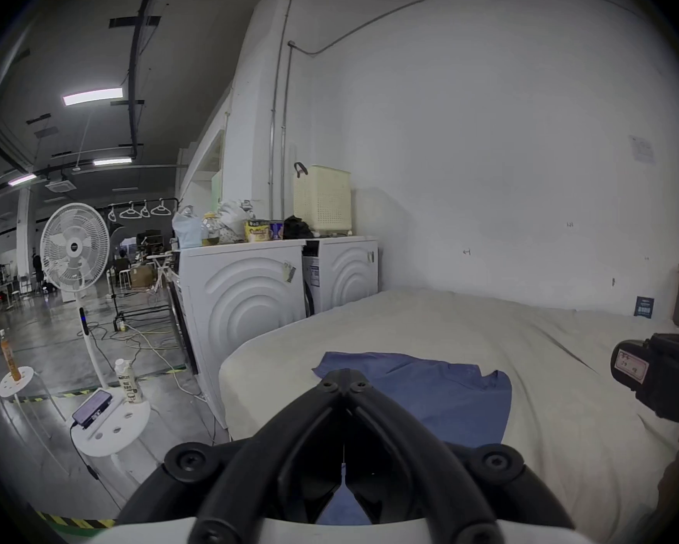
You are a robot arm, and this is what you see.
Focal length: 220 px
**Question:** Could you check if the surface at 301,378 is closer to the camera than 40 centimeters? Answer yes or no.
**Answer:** no

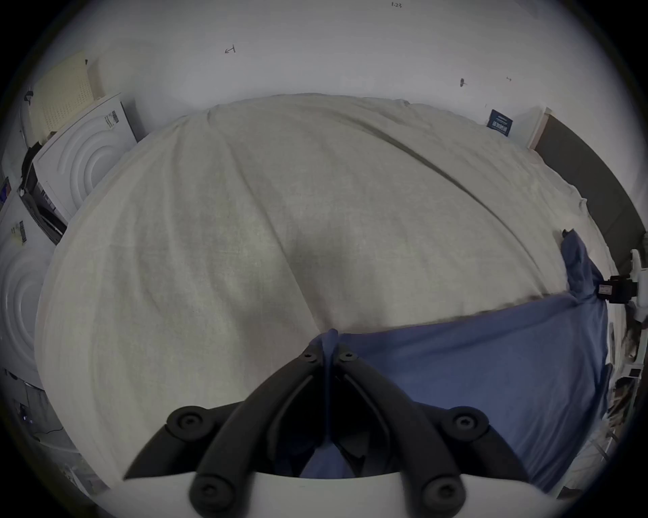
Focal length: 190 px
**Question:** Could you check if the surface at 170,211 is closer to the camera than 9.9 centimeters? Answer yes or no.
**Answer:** no

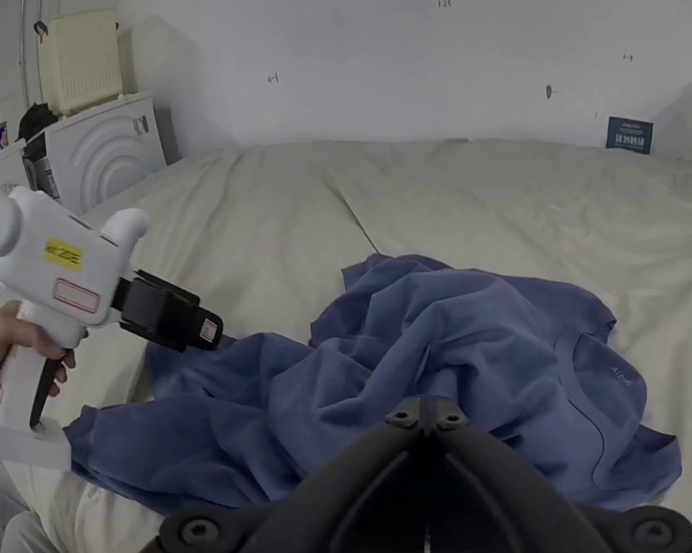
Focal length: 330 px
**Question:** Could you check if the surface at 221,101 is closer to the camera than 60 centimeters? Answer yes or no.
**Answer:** no

